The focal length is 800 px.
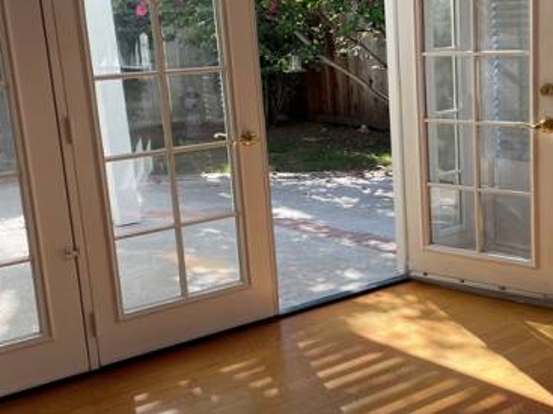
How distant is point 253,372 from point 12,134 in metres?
1.31

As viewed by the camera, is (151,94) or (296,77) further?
(296,77)

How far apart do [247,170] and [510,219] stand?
4.15 ft

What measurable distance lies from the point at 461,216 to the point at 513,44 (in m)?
0.88

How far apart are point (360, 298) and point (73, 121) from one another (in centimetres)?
167

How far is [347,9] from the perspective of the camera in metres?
7.32

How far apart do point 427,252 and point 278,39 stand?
422 centimetres

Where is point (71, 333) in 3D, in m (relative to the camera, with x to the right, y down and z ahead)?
(-0.81, 0.50, 3.34)

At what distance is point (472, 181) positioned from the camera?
381cm

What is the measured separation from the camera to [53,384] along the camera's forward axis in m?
3.34

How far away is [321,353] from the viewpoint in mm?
3416

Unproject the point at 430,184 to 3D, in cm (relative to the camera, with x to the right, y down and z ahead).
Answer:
(78, -11, 398)

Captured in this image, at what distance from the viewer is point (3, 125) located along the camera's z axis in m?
3.09

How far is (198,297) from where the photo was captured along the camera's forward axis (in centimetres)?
359

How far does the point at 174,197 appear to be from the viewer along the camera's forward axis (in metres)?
3.46

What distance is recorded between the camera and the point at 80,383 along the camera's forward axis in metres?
3.34

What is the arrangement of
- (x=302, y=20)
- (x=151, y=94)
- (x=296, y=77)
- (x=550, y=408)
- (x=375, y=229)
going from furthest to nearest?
(x=296, y=77) > (x=302, y=20) > (x=375, y=229) > (x=151, y=94) > (x=550, y=408)

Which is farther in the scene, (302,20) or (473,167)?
(302,20)

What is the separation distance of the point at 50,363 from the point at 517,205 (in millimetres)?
2146

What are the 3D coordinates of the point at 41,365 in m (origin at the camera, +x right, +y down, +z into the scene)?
(-0.91, 0.62, 3.31)

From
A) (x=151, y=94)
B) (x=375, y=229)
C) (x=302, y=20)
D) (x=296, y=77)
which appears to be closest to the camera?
(x=151, y=94)

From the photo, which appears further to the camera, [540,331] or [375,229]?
[375,229]

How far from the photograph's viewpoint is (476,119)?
3.69 metres
